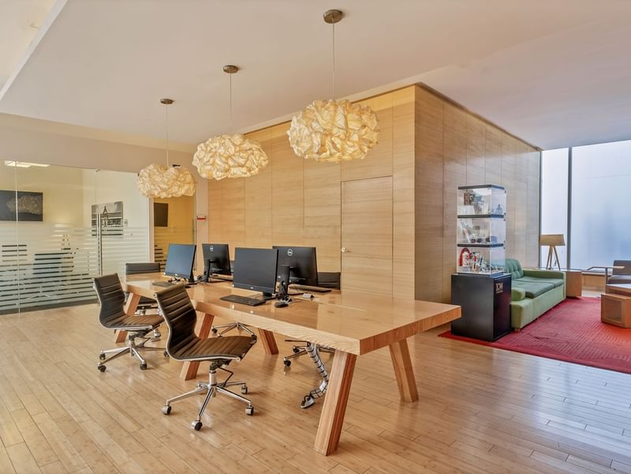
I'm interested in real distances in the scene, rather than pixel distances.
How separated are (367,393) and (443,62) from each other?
368 centimetres

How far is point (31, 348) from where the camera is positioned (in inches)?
183

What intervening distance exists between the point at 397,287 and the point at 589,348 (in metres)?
2.42

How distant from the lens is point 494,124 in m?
7.39

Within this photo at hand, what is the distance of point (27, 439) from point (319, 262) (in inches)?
179

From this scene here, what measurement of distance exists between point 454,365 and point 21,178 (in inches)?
299

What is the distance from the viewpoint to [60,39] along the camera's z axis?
3.70m

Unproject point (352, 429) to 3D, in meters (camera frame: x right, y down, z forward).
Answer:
(0.27, 1.41, 2.73)

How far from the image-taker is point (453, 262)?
6.17 m

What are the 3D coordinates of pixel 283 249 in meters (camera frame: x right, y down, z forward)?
(-0.34, 0.13, 3.99)

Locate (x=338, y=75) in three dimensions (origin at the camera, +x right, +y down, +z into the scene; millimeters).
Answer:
(287, -1993, 4586)

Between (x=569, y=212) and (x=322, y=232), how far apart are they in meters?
7.09

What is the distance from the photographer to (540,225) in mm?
9852

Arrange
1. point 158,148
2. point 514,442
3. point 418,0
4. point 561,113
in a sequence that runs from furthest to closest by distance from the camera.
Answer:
point 158,148 → point 561,113 → point 418,0 → point 514,442

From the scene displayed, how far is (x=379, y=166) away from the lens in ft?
18.6

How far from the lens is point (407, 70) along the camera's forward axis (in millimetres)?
4465

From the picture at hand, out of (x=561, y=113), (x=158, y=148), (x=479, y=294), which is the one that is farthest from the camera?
(x=158, y=148)

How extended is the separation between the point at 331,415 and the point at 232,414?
0.96 m

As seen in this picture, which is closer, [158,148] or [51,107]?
[51,107]

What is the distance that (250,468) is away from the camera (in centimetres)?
228

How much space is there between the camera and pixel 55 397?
3279 millimetres

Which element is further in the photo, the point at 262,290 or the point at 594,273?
the point at 594,273
